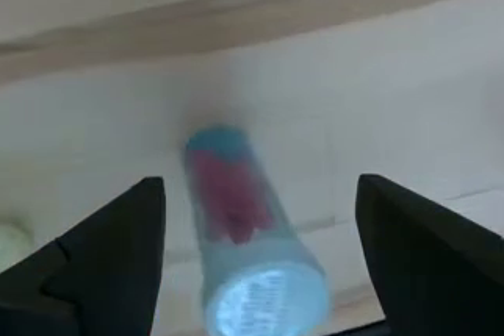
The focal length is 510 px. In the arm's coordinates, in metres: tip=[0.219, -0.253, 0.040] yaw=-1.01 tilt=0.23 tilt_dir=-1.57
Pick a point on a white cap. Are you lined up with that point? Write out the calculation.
White cap: at (266, 307)
Where the gripper would land: (261, 199)
Offset right in the image: about -0.004 m
Offset up in the image: about -0.013 m
Image right, in the arm's axes = (cos(yaw), sin(yaw)) = (cos(-1.01), sin(-1.01)) = (0.532, -0.847)
Image up, in the arm's axes = (-sin(yaw), cos(yaw)) = (0.847, 0.532)
Move = offset right * image right + offset up * image up = -0.004 * (0.532, -0.847) + (-0.013) * (0.847, 0.532) = (-0.013, -0.004) m
Target = tip + move = (0.219, -0.253) + (-0.013, -0.004) = (0.206, -0.257) m
Length of the move = sqrt((-0.013)^2 + (-0.004)^2) = 0.014 m
Lined up (within 0.02 m)? 0.014 < 0.02, so yes
